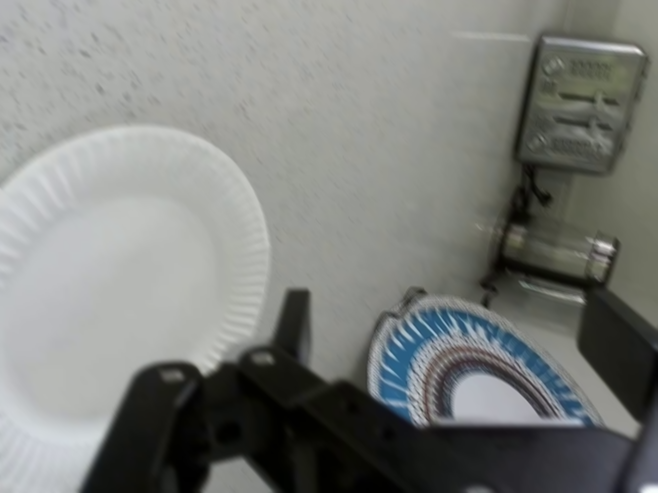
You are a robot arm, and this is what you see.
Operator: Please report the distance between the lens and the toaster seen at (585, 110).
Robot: about 940 mm
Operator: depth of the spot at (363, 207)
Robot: about 538 mm
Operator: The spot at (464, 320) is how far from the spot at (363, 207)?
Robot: about 325 mm
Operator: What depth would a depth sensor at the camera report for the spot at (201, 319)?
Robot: about 366 mm
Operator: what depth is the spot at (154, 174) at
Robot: about 292 mm
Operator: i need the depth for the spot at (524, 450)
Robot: about 87 mm
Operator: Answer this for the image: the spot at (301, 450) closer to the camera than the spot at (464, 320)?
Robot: yes
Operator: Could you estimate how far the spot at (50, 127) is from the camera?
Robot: about 241 mm
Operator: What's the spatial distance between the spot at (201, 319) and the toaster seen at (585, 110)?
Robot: about 872 mm
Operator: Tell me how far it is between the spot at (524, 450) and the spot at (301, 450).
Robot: about 41 mm
